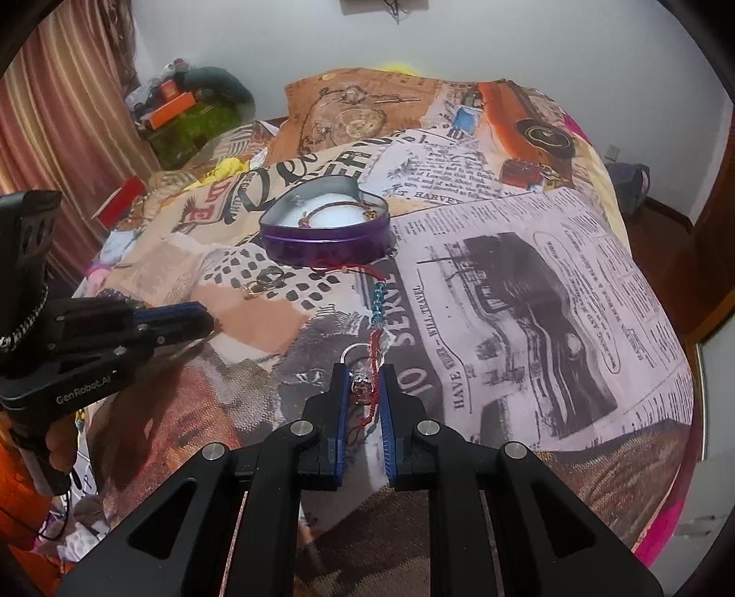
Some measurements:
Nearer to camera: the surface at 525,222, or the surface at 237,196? surface at 525,222
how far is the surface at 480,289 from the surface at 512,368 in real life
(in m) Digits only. 0.067
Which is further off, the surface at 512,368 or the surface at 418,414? surface at 512,368
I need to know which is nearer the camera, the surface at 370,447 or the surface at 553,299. surface at 370,447
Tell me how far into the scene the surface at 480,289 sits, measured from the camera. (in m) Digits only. 0.178
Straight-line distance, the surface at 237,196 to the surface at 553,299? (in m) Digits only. 0.371
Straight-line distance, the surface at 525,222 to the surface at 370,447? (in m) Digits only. 0.226
